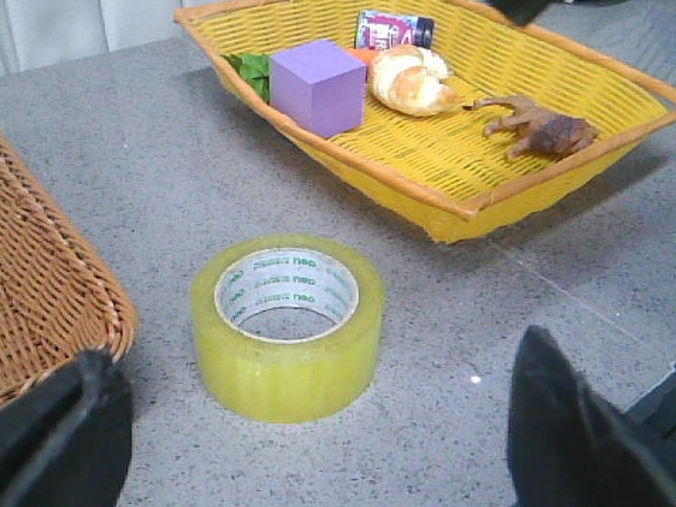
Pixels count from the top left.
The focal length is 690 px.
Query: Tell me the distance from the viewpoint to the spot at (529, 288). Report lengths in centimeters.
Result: About 47.7 centimeters.
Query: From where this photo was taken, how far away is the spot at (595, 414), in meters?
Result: About 0.088 meters.
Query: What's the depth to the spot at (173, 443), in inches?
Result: About 14.6 inches.
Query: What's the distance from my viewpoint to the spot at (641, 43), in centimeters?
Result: About 83.4 centimeters.
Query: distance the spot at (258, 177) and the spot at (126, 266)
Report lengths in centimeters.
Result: About 14.3 centimeters.
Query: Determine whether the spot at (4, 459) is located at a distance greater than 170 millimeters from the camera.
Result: Nope.
